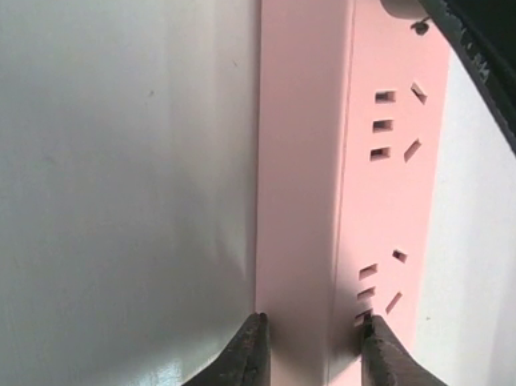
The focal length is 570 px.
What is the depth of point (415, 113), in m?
0.137
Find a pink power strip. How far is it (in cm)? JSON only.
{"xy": [354, 71], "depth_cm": 11.6}
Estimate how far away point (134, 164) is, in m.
0.114
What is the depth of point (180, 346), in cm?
13.7
